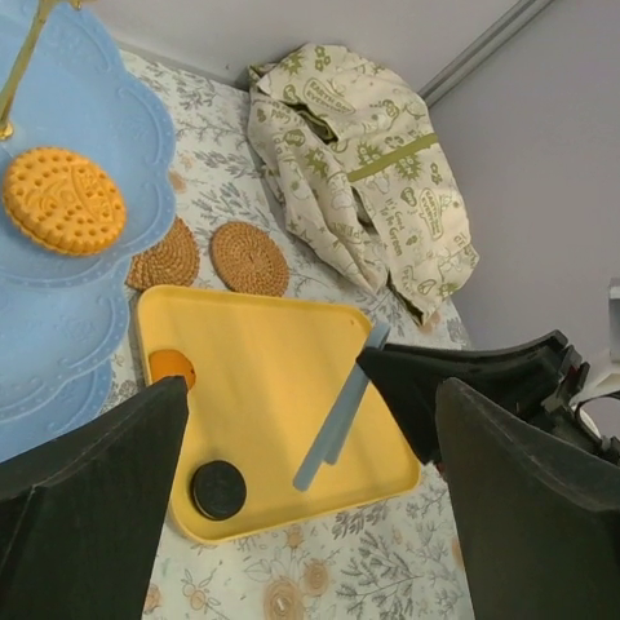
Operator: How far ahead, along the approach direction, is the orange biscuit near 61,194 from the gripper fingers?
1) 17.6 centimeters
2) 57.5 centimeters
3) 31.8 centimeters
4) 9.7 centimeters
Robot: 4
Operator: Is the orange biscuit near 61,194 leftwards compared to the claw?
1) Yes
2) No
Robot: 1
